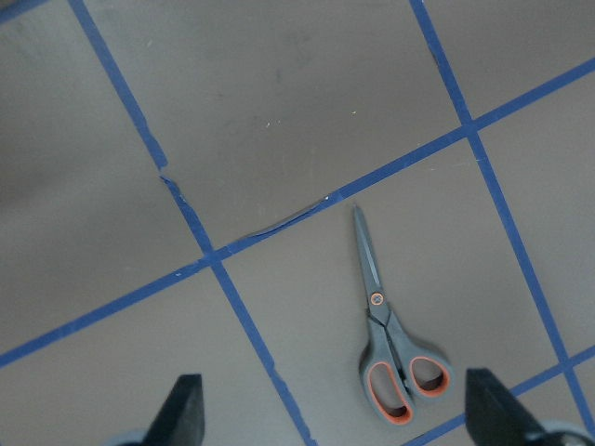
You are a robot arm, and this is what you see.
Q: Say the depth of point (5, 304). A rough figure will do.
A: 350 millimetres
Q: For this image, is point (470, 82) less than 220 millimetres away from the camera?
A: no
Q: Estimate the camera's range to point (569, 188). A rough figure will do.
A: 374 millimetres
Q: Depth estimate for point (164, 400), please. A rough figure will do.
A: 371 millimetres
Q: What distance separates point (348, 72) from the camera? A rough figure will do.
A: 347 millimetres
